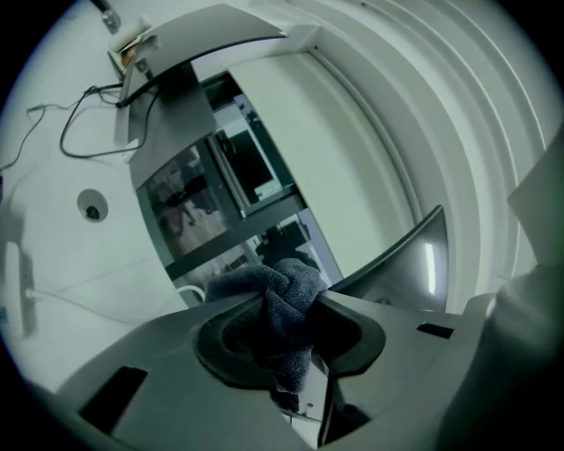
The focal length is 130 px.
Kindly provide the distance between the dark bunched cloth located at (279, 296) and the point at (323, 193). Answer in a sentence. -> Between the dark bunched cloth located at (279, 296) and the point at (323, 193), the distance is 52.0 centimeters.
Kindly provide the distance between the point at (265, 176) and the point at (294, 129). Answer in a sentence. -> Between the point at (265, 176) and the point at (294, 129), the distance is 25.3 centimeters.
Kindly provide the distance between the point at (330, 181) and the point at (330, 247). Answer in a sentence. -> Between the point at (330, 181) and the point at (330, 247), the distance is 28.3 centimeters.
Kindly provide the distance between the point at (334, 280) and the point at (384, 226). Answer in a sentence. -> Between the point at (334, 280) and the point at (384, 226), the distance is 36.3 centimeters.
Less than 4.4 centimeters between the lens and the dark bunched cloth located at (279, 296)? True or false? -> false
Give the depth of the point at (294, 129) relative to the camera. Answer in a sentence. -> The camera is separated from the point at (294, 129) by 52.1 centimeters.
